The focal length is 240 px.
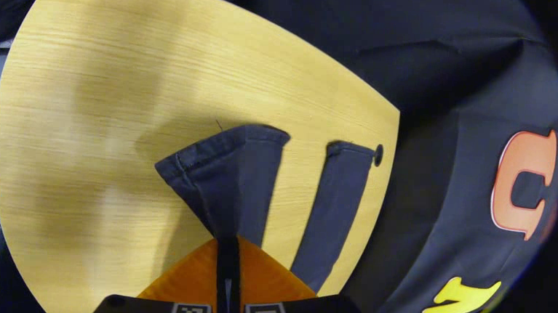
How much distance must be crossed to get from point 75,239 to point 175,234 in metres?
0.098

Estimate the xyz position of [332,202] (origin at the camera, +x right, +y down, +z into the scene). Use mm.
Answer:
(91, 87, 380)

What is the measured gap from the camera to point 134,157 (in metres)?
0.159

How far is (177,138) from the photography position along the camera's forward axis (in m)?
0.183

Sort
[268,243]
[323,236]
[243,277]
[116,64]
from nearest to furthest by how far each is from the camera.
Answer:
[243,277] → [116,64] → [268,243] → [323,236]

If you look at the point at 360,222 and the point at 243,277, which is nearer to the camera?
the point at 243,277

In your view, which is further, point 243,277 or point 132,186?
point 132,186

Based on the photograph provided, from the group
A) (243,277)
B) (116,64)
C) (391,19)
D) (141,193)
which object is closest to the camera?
(243,277)

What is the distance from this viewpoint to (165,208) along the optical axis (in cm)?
18.6

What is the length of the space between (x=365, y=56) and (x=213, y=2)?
674 mm

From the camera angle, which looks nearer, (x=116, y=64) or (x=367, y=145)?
(x=116, y=64)

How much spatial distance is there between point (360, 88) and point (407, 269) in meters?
0.589

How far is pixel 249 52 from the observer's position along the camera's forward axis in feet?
0.701

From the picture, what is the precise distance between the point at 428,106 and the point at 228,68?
2.020 ft

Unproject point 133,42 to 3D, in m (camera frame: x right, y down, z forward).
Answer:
(-0.109, -0.104, 0.136)

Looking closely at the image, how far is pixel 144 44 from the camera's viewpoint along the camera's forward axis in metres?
0.142

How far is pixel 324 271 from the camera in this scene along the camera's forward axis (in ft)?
1.463

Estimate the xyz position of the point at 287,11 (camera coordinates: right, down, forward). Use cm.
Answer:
(5.6, -53.9, 63.1)

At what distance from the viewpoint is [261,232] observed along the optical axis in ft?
0.910

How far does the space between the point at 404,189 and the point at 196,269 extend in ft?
2.124

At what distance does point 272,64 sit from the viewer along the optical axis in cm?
23.8

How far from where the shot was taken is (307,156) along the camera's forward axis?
12.22 inches

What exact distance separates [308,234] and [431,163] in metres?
0.444
